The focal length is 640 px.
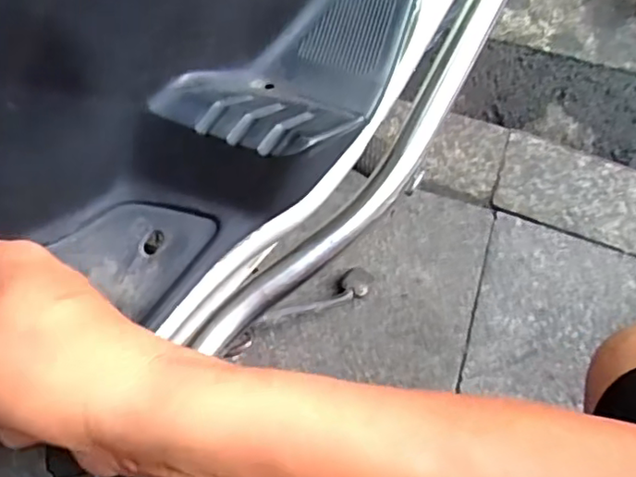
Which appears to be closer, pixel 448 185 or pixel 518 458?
pixel 518 458

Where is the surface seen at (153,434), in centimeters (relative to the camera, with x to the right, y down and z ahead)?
(-5.5, 6.6, 21.1)

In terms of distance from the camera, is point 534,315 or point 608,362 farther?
point 534,315

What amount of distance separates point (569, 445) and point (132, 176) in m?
0.26

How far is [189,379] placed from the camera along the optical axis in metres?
0.21

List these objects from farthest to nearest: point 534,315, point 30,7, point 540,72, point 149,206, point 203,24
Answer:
point 540,72
point 534,315
point 149,206
point 203,24
point 30,7

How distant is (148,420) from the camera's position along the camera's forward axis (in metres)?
0.21

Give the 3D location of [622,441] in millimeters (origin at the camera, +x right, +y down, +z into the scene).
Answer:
(105, 70, 227)

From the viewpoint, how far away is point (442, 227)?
758 mm

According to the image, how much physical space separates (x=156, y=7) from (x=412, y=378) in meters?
0.50

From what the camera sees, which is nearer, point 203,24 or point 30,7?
point 30,7

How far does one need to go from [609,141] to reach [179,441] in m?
0.79

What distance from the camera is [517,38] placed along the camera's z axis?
35.51 inches

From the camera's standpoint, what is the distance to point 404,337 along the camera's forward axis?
0.71m

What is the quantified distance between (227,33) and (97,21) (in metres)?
0.08

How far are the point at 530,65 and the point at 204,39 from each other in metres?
0.67

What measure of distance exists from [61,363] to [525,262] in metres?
0.63

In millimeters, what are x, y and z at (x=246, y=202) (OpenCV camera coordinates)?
(-40, -20, 353)

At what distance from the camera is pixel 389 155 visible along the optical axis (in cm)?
36.8

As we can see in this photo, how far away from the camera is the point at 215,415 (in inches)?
8.35

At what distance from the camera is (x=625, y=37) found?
0.90 metres

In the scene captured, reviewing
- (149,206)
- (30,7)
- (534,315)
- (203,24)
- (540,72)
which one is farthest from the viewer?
(540,72)

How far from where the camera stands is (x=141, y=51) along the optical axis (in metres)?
0.31
